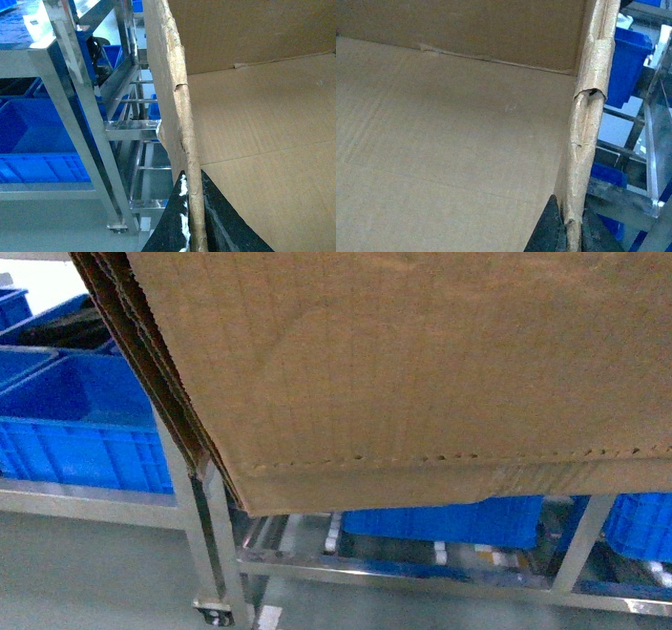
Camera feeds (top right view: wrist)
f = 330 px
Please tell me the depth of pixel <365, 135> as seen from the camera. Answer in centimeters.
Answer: Somewhere near 31.9cm.
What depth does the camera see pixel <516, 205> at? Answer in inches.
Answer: Roughly 10.6in.
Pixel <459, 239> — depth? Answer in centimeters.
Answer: Its depth is about 25.7cm.
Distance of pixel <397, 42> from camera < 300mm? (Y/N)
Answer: N
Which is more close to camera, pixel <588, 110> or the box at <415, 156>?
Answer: Pixel <588, 110> is closer to the camera.
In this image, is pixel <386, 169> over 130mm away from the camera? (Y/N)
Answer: Y
